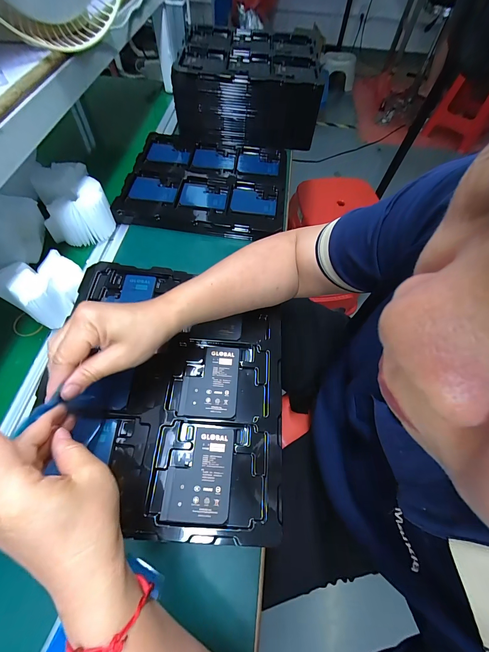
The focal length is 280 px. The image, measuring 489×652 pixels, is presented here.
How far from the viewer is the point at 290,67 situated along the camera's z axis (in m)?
0.59

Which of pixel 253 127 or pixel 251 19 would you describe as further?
pixel 251 19

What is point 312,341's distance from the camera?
519mm

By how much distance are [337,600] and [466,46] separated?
1.24m

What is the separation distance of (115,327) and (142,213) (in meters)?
0.35

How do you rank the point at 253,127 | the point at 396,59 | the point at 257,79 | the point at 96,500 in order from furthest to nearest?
the point at 396,59 > the point at 253,127 > the point at 257,79 > the point at 96,500

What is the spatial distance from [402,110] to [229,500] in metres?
2.38

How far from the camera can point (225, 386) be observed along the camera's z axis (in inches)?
13.53

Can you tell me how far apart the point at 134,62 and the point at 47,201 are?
0.55 m

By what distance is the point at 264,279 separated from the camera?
34.8cm

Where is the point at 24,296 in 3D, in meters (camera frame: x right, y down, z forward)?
(-0.283, -0.038, 0.361)

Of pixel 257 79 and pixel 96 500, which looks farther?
pixel 257 79

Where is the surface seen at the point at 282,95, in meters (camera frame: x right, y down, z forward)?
(0.078, -0.466, 0.566)

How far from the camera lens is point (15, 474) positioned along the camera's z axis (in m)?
0.17

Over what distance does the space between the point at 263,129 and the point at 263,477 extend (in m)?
0.68

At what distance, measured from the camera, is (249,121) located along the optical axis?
624 millimetres

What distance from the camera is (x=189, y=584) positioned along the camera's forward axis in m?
0.30

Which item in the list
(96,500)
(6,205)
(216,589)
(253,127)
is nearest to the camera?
(96,500)

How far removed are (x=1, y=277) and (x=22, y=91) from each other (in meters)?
0.23

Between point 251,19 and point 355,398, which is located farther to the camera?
point 251,19

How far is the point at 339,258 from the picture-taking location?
0.30 meters

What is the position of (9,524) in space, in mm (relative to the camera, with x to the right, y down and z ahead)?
(-138, 116, 164)

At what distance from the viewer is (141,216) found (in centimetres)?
51.7
